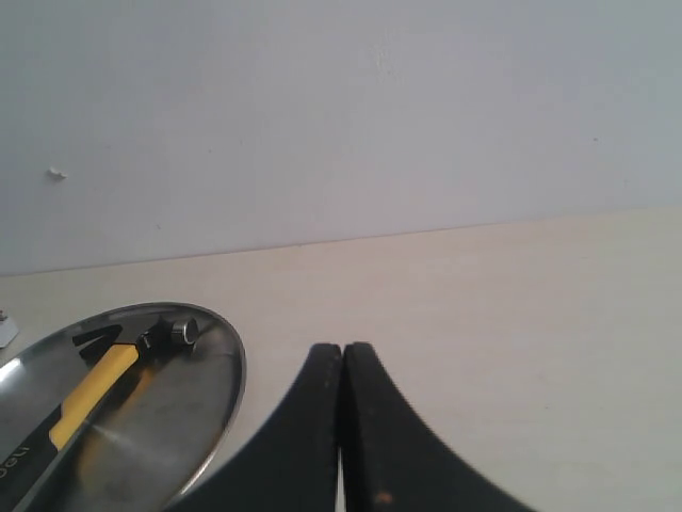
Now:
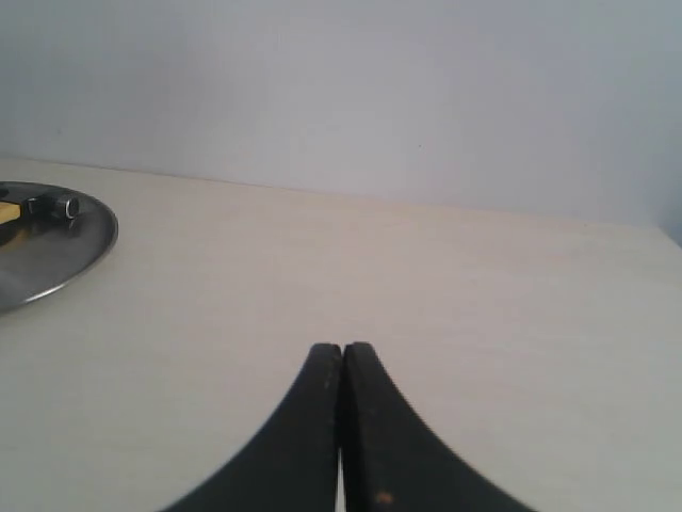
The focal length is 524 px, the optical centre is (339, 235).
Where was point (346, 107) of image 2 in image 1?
[478, 122]
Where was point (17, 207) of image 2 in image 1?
[133, 348]
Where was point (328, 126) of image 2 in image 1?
[458, 151]
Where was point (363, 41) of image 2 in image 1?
[486, 33]
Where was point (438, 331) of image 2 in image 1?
out of view
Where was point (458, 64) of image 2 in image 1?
[633, 24]
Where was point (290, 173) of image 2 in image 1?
[421, 216]
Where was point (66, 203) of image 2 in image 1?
[183, 328]
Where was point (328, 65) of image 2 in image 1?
[444, 78]
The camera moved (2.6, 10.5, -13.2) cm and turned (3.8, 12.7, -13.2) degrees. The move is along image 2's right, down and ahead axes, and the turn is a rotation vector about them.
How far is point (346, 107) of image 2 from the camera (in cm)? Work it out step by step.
Match in image 1: (478, 122)
Lens distortion: small
Without the rotation = (478, 122) rotated by (-3.8, -12.7, 13.2) degrees = (376, 181)
Parallax in y = 181 − 107 = 74 px
Pixels from centre = 181 − 235 = -54 px
Depth = (focal length × move down − pixels from centre × move ahead) / parallax = (524 × 10.5 − (-54) × (-13.2)) / 74 = (5502 − 712.8) / 74 = 4789.2 / 74 = 64.7 cm
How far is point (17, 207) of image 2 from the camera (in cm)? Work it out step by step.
Match in image 1: (133, 348)
Lens distortion: small
Without the rotation = (133, 348) rotated by (-3.8, -12.7, 13.2) degrees = (-49, 330)
Parallax in y = 330 − 207 = 123 px
Pixels from centre = 330 − 235 = 95 px
Depth = (focal length × move down − pixels from centre × move ahead) / parallax = (524 × 10.5 − 95 × (-13.2)) / 123 = (5502 − (-1254)) / 123 = 6756 / 123 = 54.9 cm
